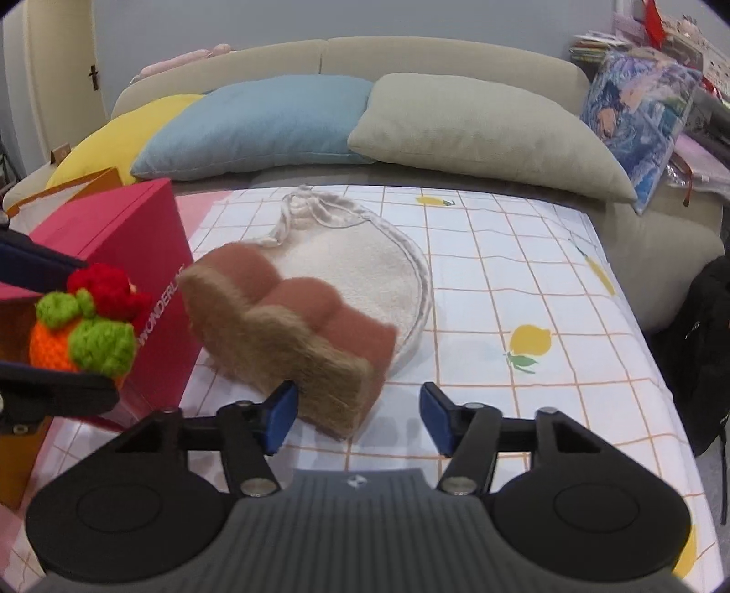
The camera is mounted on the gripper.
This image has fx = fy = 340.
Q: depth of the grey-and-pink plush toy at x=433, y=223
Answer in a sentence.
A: I can't spot any grey-and-pink plush toy.
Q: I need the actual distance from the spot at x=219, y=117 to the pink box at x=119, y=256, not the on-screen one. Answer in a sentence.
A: It's about 0.48 meters.
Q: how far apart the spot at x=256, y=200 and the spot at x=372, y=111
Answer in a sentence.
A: I'd say 0.22 meters.
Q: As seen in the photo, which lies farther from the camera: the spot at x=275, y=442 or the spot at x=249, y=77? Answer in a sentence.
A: The spot at x=249, y=77 is further away.
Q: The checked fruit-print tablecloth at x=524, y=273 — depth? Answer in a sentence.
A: The camera is 0.29 meters from the checked fruit-print tablecloth at x=524, y=273.
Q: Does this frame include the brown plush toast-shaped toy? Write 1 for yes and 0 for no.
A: 1
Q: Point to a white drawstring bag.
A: x=361, y=260
